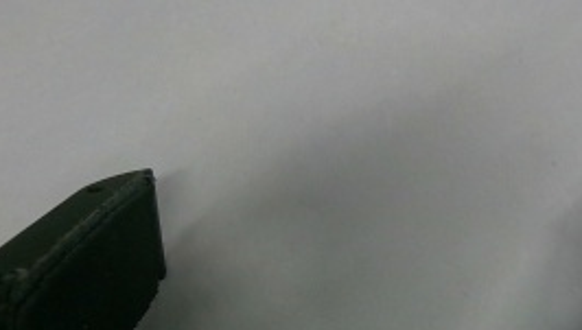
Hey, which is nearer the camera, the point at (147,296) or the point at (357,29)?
the point at (147,296)

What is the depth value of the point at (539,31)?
around 121 mm

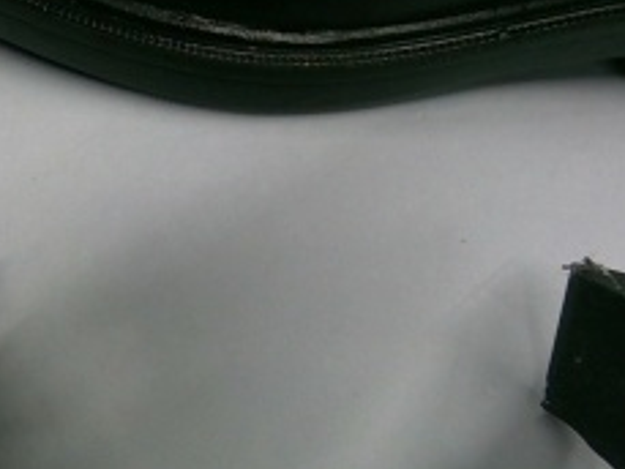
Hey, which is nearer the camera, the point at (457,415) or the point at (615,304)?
the point at (615,304)

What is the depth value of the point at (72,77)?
around 125 mm

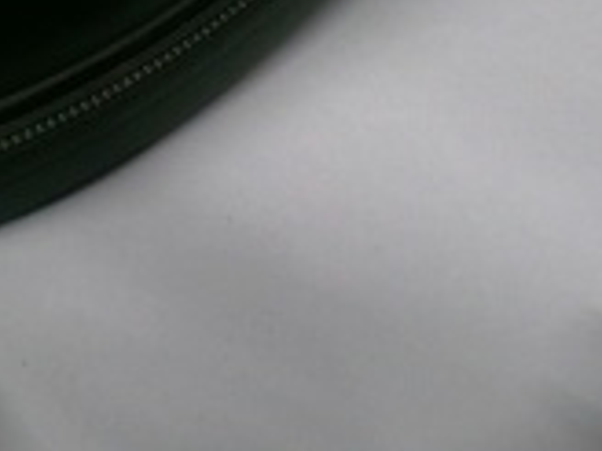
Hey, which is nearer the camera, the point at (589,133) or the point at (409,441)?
the point at (409,441)

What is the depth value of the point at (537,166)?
around 139 mm

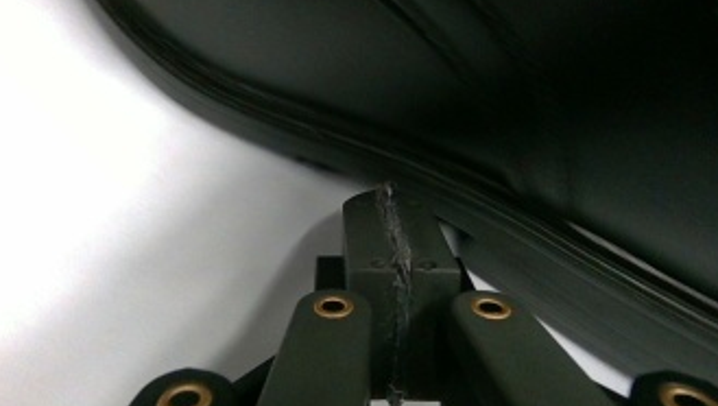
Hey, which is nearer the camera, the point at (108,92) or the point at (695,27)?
the point at (695,27)

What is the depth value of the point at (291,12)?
around 106 mm

